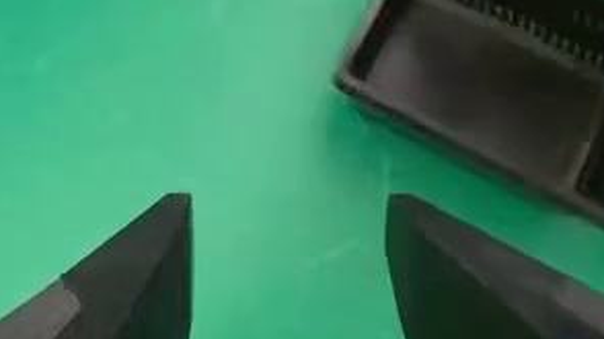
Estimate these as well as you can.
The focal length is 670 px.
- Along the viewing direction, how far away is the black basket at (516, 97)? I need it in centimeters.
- Approximately 39.1 cm.
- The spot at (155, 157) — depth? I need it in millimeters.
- Approximately 373 mm.
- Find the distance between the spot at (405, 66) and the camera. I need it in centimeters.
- It's about 39.0 cm away.
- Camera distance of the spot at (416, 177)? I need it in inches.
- The camera is 15.1 in from the spot at (416, 177).
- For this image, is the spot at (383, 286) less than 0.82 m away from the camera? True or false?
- True.
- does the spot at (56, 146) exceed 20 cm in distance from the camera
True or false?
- True.
